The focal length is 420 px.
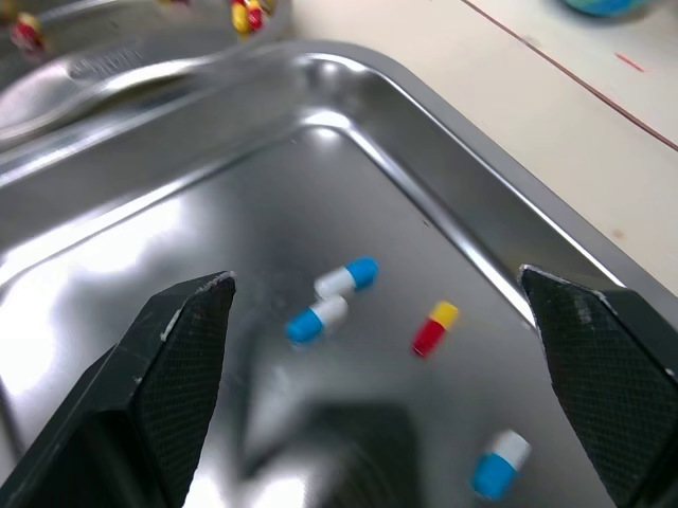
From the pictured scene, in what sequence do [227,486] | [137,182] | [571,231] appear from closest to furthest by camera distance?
[227,486], [571,231], [137,182]

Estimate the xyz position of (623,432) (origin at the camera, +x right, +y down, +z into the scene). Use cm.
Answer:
(4.6, 2.8, 6.6)

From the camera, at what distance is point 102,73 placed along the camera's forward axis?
0.678 ft

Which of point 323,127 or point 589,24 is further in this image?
point 589,24

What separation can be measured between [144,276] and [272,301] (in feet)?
0.159

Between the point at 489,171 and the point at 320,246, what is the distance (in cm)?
6.9

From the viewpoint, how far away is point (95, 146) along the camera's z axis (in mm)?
153

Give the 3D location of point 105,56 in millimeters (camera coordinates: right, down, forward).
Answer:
(-124, -105, 214)

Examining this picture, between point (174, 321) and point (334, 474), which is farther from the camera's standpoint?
point (334, 474)

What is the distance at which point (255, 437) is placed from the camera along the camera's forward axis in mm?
122

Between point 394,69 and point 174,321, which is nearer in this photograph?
point 174,321

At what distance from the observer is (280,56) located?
17.8 centimetres

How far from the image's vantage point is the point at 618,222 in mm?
164

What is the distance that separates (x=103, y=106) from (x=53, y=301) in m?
0.094

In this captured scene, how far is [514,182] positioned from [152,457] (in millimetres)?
139

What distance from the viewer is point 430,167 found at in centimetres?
16.7

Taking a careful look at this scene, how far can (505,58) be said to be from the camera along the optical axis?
220 millimetres

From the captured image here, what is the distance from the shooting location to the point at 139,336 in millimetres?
66

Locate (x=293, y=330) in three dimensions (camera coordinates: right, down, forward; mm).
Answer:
(-15, 25, 137)

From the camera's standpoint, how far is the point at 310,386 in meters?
0.131

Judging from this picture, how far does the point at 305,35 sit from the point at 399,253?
139 millimetres

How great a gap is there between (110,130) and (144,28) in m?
0.113

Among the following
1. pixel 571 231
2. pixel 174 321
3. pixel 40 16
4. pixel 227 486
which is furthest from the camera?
pixel 40 16
